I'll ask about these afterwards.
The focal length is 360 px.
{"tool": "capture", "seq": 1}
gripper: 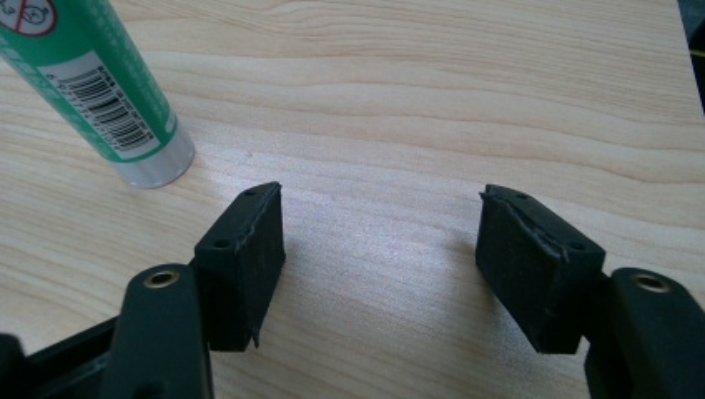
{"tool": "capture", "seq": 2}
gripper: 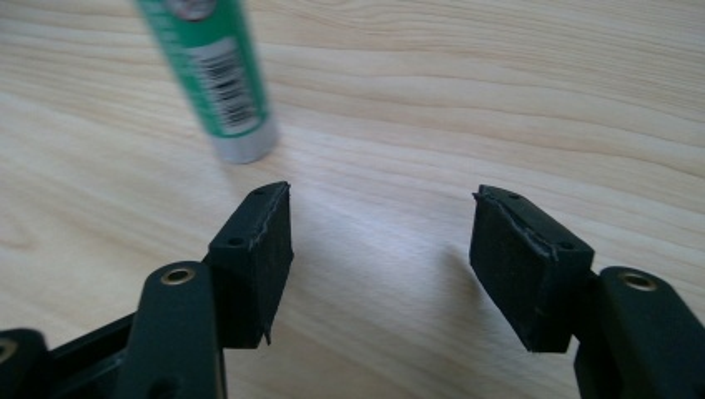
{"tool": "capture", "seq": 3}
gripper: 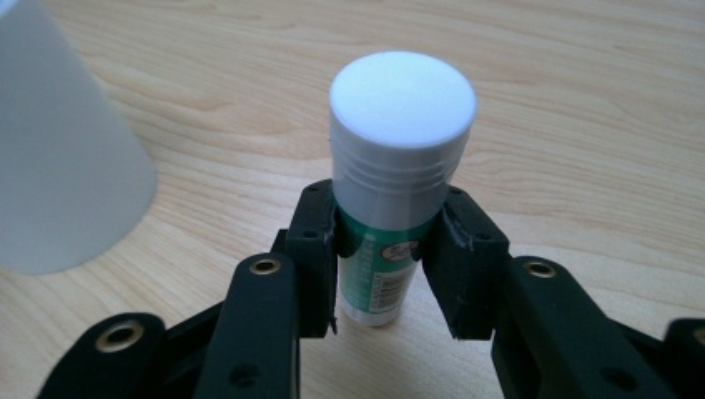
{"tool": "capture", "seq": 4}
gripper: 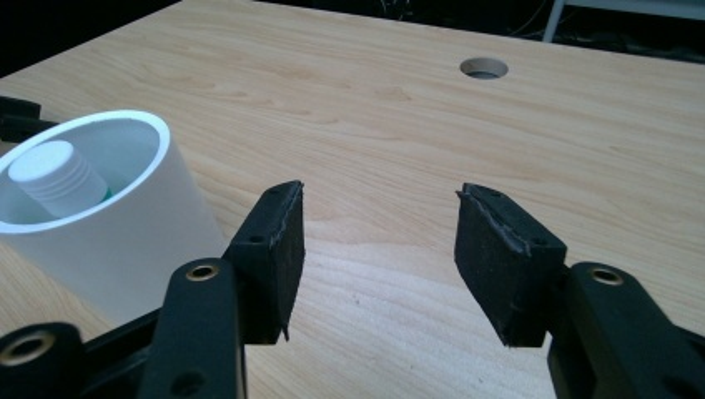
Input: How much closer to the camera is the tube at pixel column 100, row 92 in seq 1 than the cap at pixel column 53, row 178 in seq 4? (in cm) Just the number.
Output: 6.3
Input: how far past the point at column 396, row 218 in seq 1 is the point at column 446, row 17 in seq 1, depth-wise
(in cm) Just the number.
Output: 4.9
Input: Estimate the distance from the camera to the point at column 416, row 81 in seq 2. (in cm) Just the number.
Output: 15.1
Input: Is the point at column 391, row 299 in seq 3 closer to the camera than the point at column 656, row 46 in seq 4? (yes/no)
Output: yes
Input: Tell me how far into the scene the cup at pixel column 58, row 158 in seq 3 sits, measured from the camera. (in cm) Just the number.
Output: 13.3
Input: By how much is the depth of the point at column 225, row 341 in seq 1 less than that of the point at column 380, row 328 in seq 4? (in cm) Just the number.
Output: 13.0
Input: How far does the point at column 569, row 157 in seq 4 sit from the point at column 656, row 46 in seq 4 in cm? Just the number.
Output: 206.9
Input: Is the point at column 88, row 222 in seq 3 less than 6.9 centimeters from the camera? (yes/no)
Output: no
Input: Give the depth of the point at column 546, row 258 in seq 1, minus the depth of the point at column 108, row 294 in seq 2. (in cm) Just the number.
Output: -4.2
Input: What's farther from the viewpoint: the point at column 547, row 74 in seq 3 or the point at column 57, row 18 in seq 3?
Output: point at column 57, row 18 in seq 3
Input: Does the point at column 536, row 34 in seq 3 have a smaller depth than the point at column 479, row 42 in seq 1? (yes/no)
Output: no
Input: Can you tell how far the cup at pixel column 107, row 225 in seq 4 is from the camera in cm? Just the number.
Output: 15.0
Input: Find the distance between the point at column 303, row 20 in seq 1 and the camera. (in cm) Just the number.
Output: 16.1
